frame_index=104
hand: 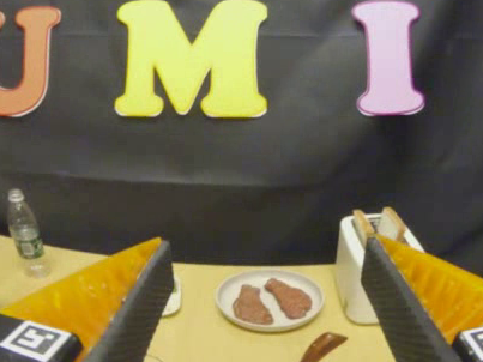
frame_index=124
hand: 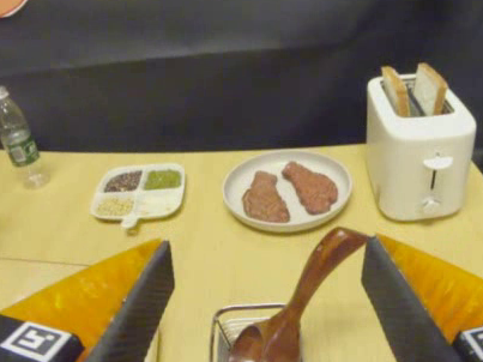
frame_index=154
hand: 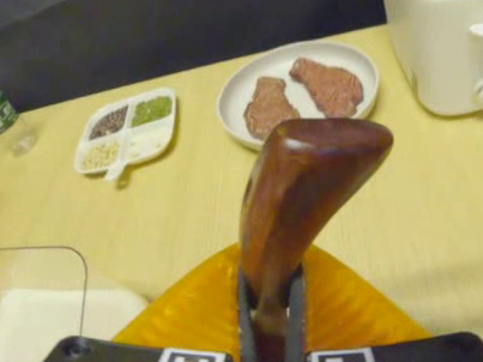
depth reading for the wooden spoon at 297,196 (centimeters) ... 9.0
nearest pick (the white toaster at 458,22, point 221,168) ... white toaster at 458,22
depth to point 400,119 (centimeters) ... 39.9
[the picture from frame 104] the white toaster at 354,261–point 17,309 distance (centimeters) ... 59.6
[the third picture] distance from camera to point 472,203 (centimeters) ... 30.3
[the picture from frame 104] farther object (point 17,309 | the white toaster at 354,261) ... white toaster at 354,261
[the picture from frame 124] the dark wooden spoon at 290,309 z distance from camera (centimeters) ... 30.3
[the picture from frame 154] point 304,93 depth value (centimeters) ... 47.5
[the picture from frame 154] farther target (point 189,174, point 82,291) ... point 189,174
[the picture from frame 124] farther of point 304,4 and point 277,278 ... point 304,4
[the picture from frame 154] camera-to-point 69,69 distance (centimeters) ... 71.4
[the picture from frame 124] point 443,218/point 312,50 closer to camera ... point 443,218
